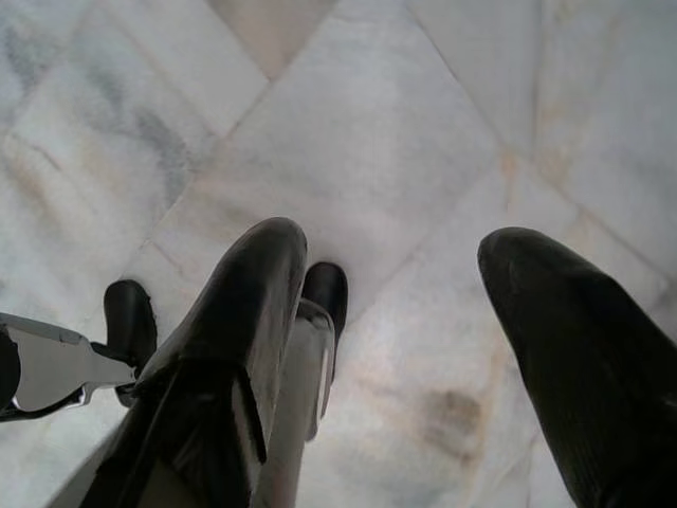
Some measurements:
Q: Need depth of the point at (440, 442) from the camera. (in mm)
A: about 646 millimetres
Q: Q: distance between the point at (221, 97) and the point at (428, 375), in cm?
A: about 51 centimetres
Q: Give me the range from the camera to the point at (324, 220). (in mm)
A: about 627 millimetres
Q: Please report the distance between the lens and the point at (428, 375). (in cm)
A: about 64 centimetres
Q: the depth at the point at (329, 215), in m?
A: about 0.63 metres
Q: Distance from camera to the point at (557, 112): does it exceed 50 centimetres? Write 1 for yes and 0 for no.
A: 1
